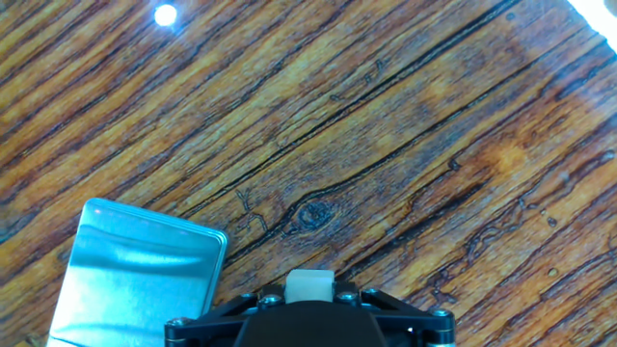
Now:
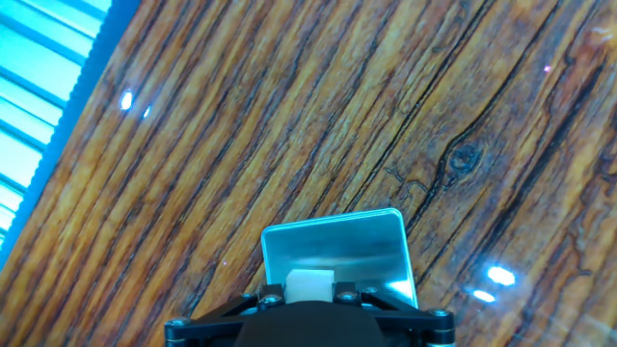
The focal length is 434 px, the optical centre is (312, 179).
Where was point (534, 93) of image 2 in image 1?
[406, 181]
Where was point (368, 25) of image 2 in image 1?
[281, 44]
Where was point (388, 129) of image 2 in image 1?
[257, 154]
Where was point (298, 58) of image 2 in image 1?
[201, 45]
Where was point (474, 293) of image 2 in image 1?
out of view
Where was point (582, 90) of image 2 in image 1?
[453, 199]
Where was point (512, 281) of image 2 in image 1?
out of view
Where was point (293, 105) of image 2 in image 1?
[177, 90]
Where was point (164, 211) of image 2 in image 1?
[11, 138]
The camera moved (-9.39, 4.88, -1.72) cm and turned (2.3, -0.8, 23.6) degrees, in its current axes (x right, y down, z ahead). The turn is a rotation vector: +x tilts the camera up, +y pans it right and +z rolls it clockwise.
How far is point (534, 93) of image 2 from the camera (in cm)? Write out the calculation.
In image 1: (406, 181)
Lens distortion: small
Corrected for the turn = (406, 181) rotated by (-2.3, 0.8, -23.6) degrees = (409, 159)
Shift in x = 409 − 534 = -125 px
Pixels from centre = 409 − 312 = 97 px
Depth = (focal length × move right − pixels from centre × move ahead) ÷ shift = (434 × (-9.39) − 97 × (-1.72)) ÷ (-125) = (-4075.26 − (-166.84)) ÷ (-125) = -3908.42 ÷ (-125) = 31.3 cm
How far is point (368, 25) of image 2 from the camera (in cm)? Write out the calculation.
In image 1: (281, 44)
Lens distortion: small
Corrected for the turn = (281, 44) rotated by (-2.3, 0.8, -23.6) degrees = (240, 85)
Shift in x = 240 − 368 = -128 px
Pixels from centre = 240 − 312 = -72 px
Depth = (focal length × move right − pixels from centre × move ahead) ÷ shift = (434 × (-9.39) − (-72) × (-1.72)) ÷ (-128) = (-4075.26 − 123.84) ÷ (-128) = -4199.1 ÷ (-128) = 32.8 cm
